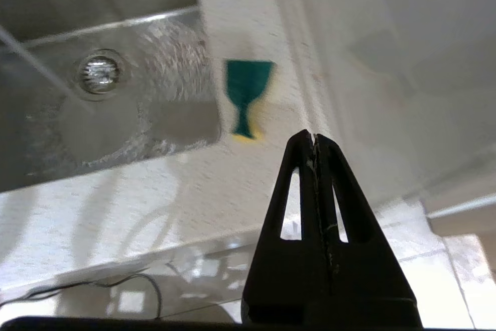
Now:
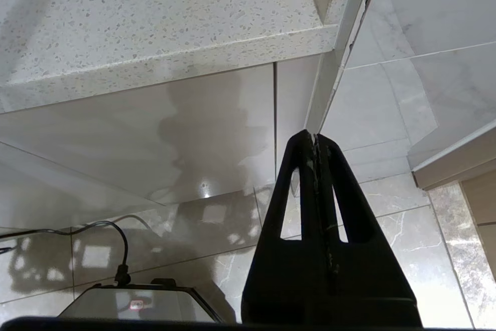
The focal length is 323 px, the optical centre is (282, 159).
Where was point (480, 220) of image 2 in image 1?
[495, 267]
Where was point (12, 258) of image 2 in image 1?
[56, 303]
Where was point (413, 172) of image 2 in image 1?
[428, 218]
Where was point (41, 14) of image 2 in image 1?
[116, 204]
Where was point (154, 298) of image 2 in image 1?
out of view
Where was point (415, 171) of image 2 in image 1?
[431, 217]
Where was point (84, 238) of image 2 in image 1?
[119, 286]
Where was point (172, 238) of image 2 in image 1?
[200, 284]
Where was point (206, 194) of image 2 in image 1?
[231, 243]
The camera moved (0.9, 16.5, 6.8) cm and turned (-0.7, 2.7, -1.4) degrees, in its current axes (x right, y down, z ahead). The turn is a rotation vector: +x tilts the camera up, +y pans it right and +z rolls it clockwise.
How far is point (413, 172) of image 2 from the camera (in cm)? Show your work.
In image 1: (428, 218)
Lens distortion: small
Without the rotation = (428, 218) rotated by (0.7, -2.7, 1.4) degrees = (408, 216)
Parallax in y = 216 - 172 = 44 px
Pixels from centre = 216 - 159 = 57 px
Depth = (focal length · move down - pixels from centre · move ahead) / parallax = (323 · 16.5 - 57 · 6.8) / 44 = (5329.5 - 387.6) / 44 = 4941.9 / 44 = 112.3 cm
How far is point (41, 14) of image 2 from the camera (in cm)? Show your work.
In image 1: (116, 204)
Lens distortion: small
Without the rotation = (116, 204) rotated by (0.7, -2.7, 1.4) degrees = (96, 197)
Parallax in y = 197 - 14 = 183 px
Pixels from centre = 197 - 159 = 38 px
Depth = (focal length · move down - pixels from centre · move ahead) / parallax = (323 · 16.5 - 38 · 6.8) / 183 = (5329.5 - 258.4) / 183 = 5071.1 / 183 = 27.7 cm
